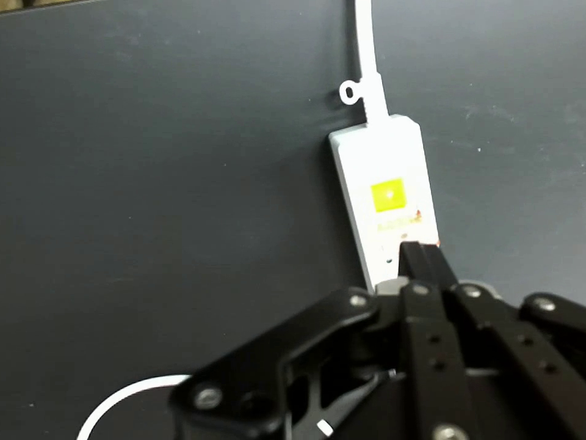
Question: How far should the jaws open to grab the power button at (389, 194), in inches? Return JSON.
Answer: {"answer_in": 0.8}

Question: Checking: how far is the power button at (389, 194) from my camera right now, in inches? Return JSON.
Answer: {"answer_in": 10.7}

